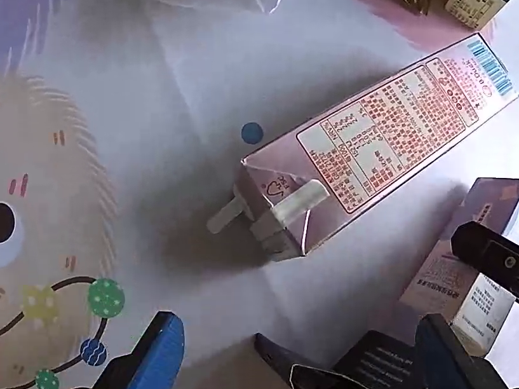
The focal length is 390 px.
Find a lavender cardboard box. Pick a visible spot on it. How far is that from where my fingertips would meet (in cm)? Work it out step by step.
Where the fingertips would meet: pixel (298, 320), depth ≈ 13.1 cm
Lavender cardboard box: pixel (315, 178), depth ≈ 13.1 cm
Forward = object depth − fingertip depth = 13.1 − 13.1 = 0.0 cm
Right of the fingertips ≈ 0.6 cm
Down from the fingertips ≈ -4.8 cm
Total distance = √(forward² + right² + down²) = √(0.0² + 0.6² + (-4.8)²) = 4.8 cm
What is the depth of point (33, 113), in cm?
15.0
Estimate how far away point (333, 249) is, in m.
0.187
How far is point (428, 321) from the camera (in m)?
0.106
